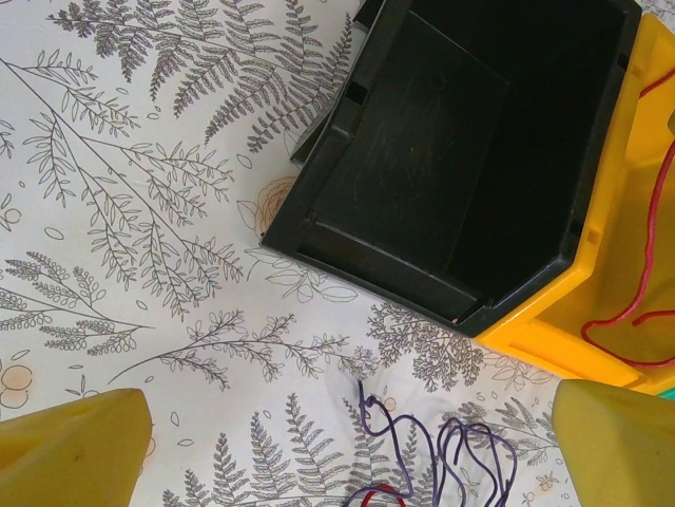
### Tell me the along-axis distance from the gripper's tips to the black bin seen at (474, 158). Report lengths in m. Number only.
0.186

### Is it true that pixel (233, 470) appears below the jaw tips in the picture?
yes

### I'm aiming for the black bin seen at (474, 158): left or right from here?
right

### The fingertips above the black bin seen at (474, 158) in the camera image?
no

